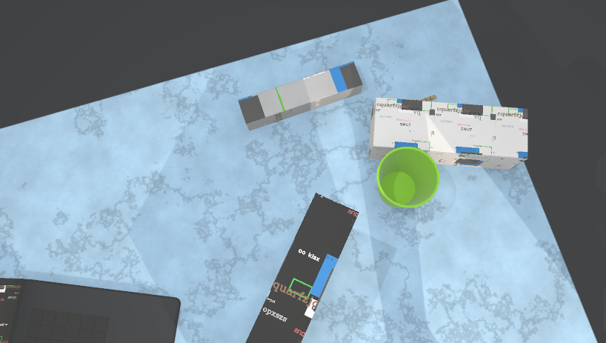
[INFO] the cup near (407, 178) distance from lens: 746 mm
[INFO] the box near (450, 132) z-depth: 689 mm
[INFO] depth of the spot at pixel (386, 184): 745 mm
